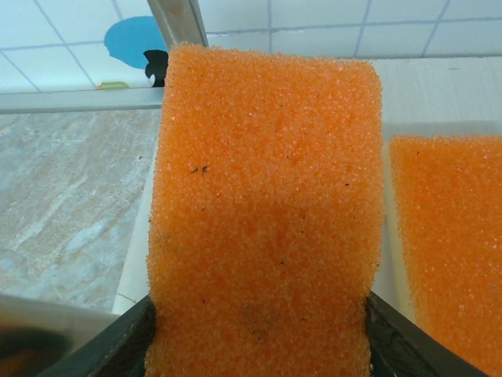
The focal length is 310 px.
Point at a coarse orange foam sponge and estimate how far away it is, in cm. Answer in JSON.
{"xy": [267, 206], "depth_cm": 8.2}
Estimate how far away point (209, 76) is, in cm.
8.9
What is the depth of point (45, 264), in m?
0.230
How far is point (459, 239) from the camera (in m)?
0.125
